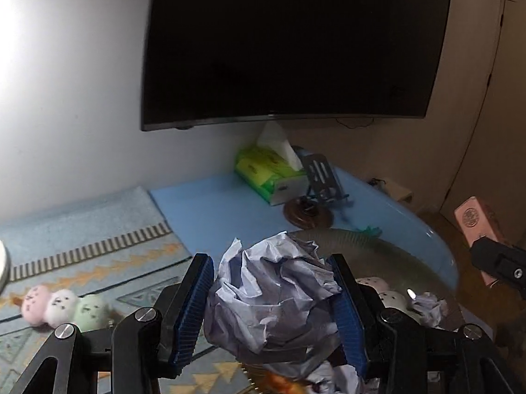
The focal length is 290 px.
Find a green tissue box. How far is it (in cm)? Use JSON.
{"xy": [265, 169], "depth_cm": 52.8}
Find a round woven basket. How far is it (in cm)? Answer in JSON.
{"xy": [381, 244], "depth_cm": 35.9}
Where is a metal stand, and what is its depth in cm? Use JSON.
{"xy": [321, 179], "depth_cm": 47.8}
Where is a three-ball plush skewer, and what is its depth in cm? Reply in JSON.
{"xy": [60, 307], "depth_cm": 22.2}
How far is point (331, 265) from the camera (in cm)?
10.7
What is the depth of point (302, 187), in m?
0.546
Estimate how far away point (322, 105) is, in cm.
51.8
